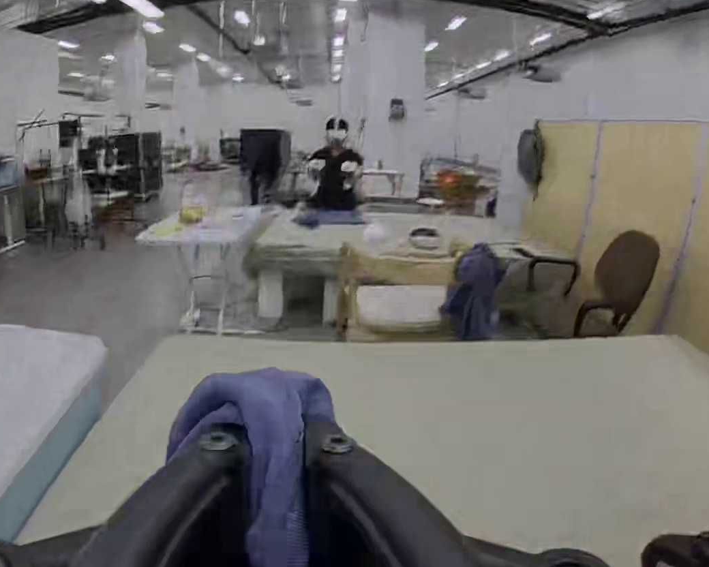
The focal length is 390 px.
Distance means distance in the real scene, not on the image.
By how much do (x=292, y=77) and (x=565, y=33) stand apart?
233.29 inches

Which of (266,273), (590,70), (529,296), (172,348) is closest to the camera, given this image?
(172,348)

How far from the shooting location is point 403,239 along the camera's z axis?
234.7 centimetres

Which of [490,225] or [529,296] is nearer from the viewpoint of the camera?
[529,296]

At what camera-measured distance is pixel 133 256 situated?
3316 millimetres

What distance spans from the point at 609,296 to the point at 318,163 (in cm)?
255.7

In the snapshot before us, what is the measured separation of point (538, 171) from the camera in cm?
309.2

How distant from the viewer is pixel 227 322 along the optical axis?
7.403 feet

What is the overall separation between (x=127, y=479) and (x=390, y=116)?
637.9 cm

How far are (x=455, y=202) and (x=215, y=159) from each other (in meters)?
4.612

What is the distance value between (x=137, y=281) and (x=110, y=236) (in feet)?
5.525

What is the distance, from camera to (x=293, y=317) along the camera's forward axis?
2.401 metres

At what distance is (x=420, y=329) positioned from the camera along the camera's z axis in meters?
1.473

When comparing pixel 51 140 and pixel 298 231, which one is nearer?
pixel 298 231

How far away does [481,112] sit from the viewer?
6810mm

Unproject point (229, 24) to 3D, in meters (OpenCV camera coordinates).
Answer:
(-2.326, -5.155, 6.260)

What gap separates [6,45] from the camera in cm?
313.5

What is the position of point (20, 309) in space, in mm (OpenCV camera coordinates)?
(-2342, 247, 2047)

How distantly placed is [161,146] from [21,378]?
7.341m

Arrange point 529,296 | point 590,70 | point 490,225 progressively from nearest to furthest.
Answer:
point 529,296, point 490,225, point 590,70

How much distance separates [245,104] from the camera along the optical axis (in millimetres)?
6749

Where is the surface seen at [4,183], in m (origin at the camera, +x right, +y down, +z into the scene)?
(-3.736, -1.025, 2.895)
